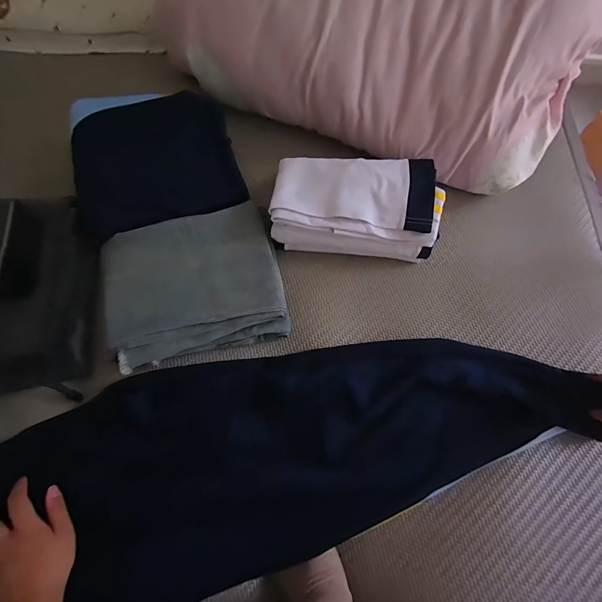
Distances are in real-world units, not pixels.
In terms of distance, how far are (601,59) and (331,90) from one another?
174.4 cm

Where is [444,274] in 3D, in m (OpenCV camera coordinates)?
(0.241, -0.044, 0.514)

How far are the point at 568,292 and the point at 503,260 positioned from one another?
0.11m

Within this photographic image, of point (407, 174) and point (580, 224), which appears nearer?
point (407, 174)

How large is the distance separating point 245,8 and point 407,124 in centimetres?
30.4

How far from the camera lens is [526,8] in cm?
42.6

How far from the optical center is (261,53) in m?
0.50

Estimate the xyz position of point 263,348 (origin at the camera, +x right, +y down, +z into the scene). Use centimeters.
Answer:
(-5.7, 7.3, 47.0)

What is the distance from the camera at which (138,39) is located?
0.70 m

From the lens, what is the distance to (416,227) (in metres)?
0.45

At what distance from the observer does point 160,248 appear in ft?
1.56

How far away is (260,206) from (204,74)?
0.28m

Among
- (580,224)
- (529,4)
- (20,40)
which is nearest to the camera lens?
(529,4)

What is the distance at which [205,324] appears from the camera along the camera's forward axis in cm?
44.1

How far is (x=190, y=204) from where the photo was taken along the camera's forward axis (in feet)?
1.53

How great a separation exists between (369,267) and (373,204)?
0.10 m

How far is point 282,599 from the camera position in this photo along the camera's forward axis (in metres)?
0.39

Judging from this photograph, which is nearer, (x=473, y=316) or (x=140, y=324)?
(x=140, y=324)

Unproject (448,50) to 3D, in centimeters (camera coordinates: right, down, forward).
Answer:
(21.9, -37.0, 45.2)

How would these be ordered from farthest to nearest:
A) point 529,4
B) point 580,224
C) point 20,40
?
point 20,40
point 580,224
point 529,4

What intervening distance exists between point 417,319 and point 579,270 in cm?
28.3

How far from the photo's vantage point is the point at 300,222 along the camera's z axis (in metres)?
0.45
